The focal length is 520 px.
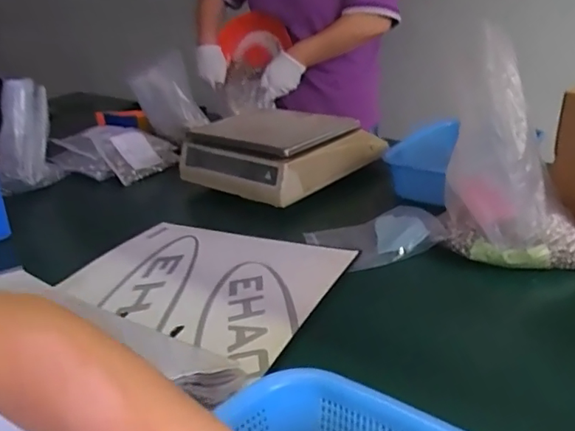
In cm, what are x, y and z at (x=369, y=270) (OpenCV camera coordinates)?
(10.5, 7.0, 65.9)

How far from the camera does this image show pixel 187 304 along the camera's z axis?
60.4cm

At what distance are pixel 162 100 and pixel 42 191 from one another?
304 mm

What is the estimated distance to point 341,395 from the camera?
1.228 feet

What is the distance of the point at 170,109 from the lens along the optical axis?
3.658ft

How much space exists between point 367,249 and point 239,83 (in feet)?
1.938

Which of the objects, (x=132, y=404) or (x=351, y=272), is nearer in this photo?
(x=132, y=404)

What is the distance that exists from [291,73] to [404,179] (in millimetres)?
387

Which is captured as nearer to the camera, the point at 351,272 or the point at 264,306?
the point at 264,306

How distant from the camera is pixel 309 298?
58.6 centimetres

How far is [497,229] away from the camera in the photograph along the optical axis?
61.3 cm

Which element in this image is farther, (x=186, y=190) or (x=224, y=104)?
(x=224, y=104)

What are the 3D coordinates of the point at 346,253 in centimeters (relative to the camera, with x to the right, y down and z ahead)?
(7.8, 5.0, 68.5)

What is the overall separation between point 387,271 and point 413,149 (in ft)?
0.893

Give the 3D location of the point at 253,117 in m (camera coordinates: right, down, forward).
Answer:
(-0.060, -0.175, 0.932)

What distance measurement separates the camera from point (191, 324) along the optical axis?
57.2 centimetres

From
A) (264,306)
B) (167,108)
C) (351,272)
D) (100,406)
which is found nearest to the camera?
(100,406)

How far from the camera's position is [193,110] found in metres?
1.088

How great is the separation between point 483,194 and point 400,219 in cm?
12.7

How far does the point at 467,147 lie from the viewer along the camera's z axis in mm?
652

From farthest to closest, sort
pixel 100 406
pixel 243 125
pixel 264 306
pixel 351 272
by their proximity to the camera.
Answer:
pixel 243 125 > pixel 351 272 > pixel 264 306 > pixel 100 406

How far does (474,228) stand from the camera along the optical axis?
65.7 centimetres

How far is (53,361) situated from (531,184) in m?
0.525
